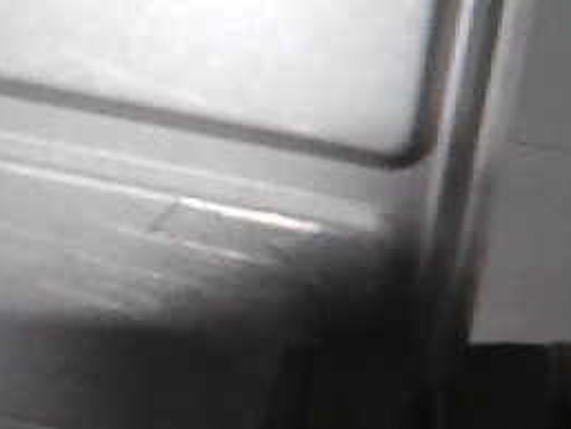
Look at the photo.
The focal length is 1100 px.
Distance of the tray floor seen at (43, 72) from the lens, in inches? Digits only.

4.8

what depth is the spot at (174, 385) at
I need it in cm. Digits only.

13.1

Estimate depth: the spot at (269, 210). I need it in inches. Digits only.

4.7

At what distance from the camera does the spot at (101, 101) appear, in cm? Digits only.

12.1

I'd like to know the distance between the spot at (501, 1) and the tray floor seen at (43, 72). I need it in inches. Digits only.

2.0

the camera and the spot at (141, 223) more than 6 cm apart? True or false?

true

